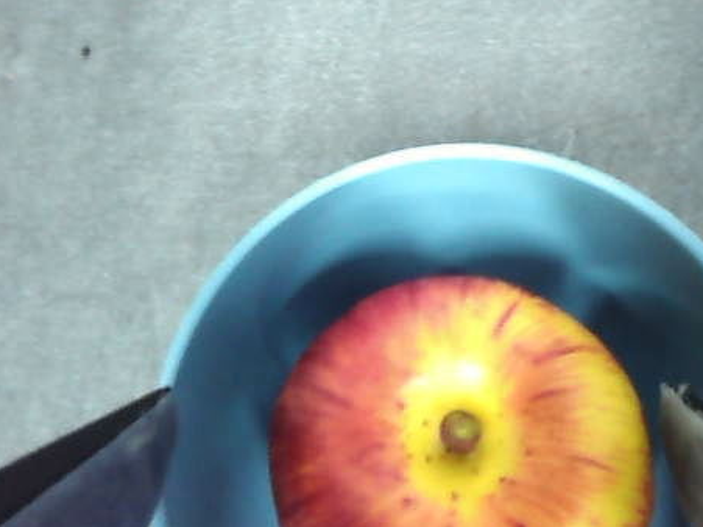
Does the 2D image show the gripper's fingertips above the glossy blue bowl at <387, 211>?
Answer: No.
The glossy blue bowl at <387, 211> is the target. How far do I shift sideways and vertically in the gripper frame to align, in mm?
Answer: It's 9 mm left and 28 mm up.
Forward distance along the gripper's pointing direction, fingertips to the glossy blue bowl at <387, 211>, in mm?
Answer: 36 mm or so.
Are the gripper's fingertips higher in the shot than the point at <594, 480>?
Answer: Yes.
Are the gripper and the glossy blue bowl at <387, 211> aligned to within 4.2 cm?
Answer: Yes
